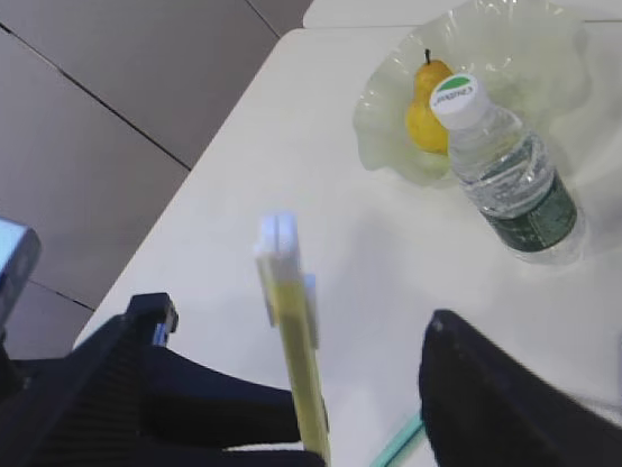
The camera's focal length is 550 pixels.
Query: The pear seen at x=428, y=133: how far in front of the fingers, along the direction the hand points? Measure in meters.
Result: Roughly 0.403 m.
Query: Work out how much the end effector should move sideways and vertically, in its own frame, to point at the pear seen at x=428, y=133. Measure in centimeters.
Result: You'd move 15.2 cm to the right and 7.5 cm down.
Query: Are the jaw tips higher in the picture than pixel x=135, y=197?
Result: No.
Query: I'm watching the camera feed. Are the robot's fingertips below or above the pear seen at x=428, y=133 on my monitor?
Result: The robot's fingertips appear below the pear seen at x=428, y=133 in the frame.
